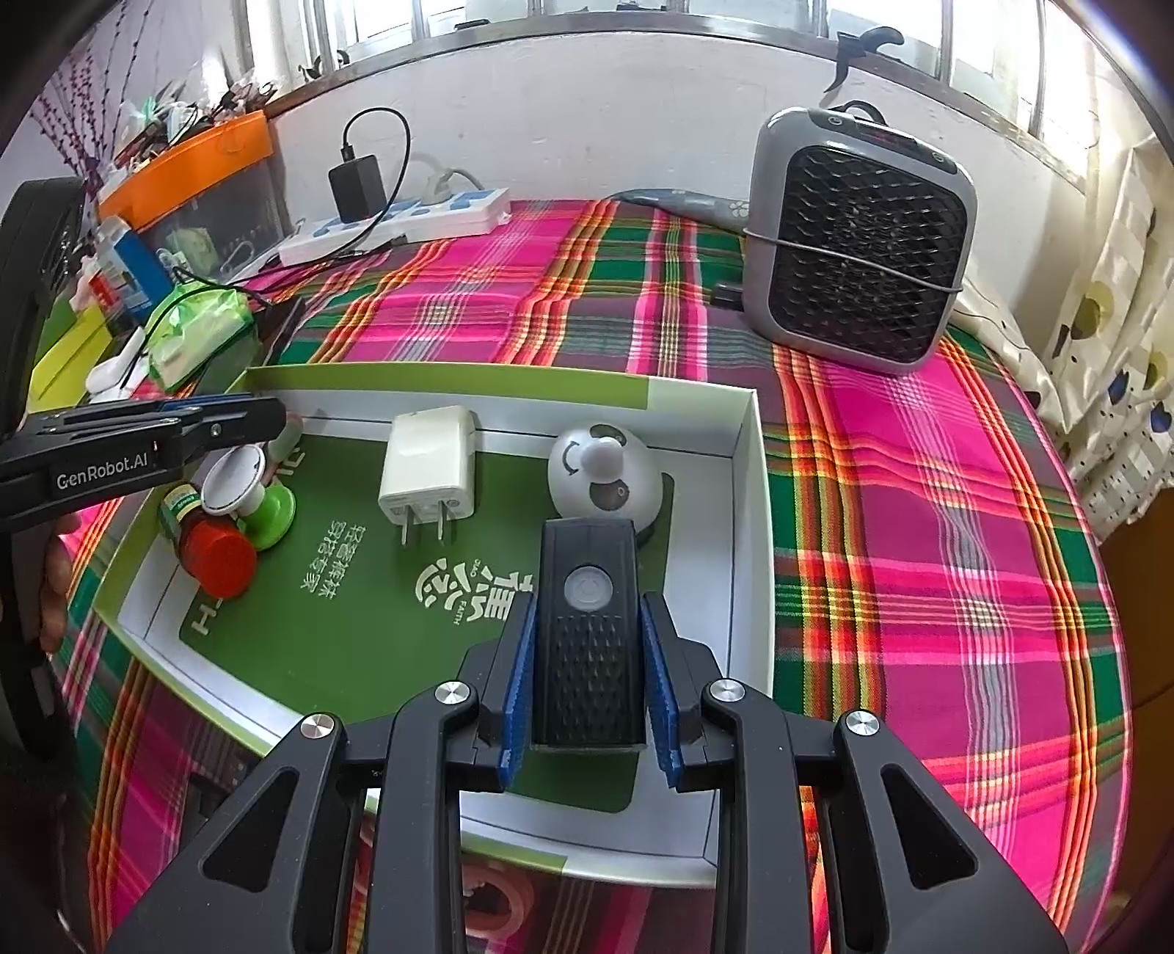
From the camera's view, which side of the round button located at (587, 587) faces away from the small green bottle located at (253, 500), right or left, so a sideways reach there won't hit the small green bottle located at (253, 500)?
Answer:
right
If the camera can't move and both are equally far away, which of the round button located at (587, 587) or the white charger plug would need a more wide-angle setting to fill the picture?
Answer:
the white charger plug
If things can only be pushed leftward in the camera's view, which of the round button located at (587, 587) or the grey fan heater should be pushed to widen the gap between them?
Answer:
the round button
Using the usual image convention with the origin at the top-left corner, which has a smaller row index: the round button located at (587, 587) or the grey fan heater?
Answer:
the grey fan heater
Is the grey fan heater lost if only the left half of the frame is kept?
Answer:
yes
